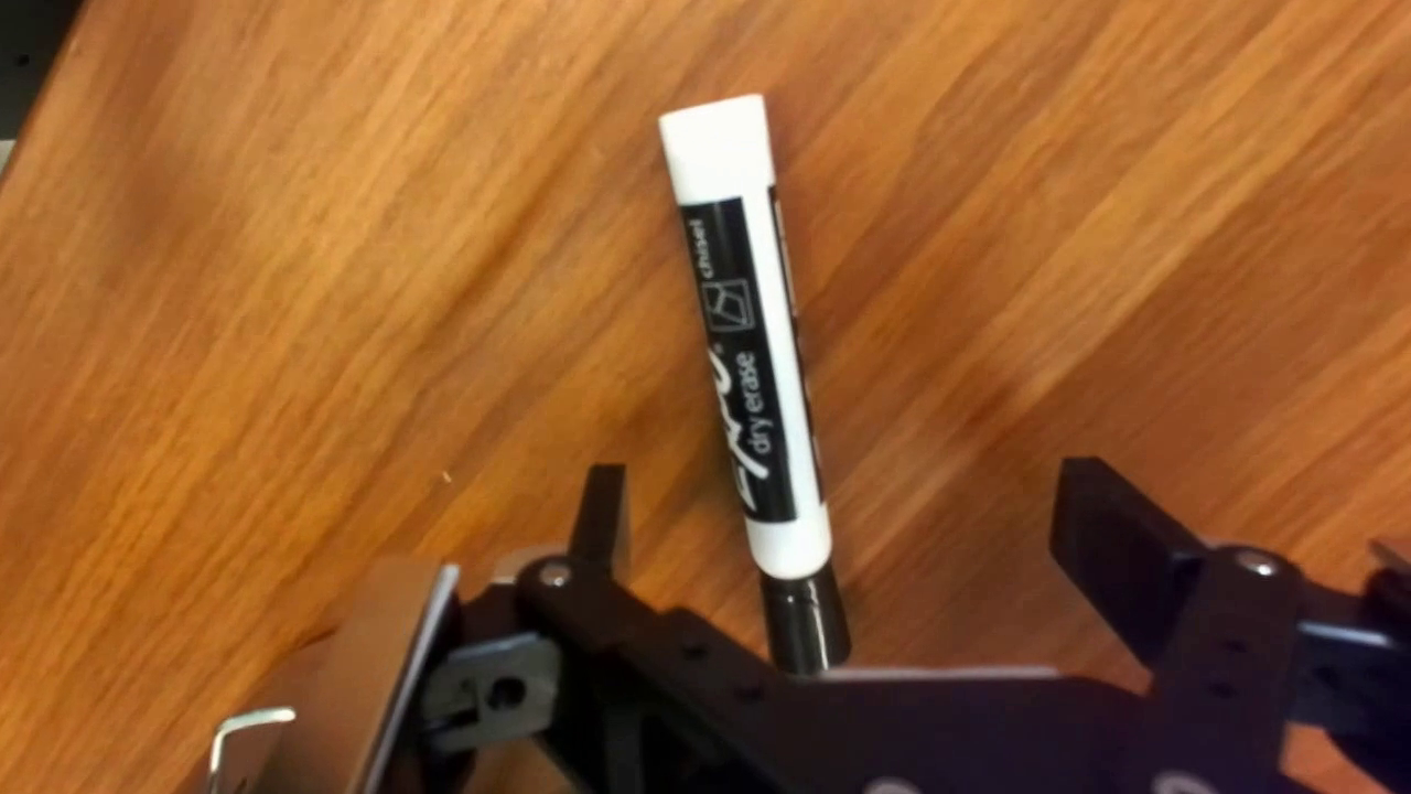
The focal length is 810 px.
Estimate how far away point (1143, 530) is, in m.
0.13
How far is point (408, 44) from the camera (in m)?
0.15
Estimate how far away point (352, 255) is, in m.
0.16
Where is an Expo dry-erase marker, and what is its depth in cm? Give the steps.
Pixel: (756, 354)
Edges: (717, 394), (804, 379)
Size in the image = √((804 − 717)² + (394 − 379)²) = 88 px
Actual size ≈ 1.7 cm
Distance from the camera = focal length × actual size ÷ size in the image = 810 × 1.7 ÷ 88 = 15.6 cm
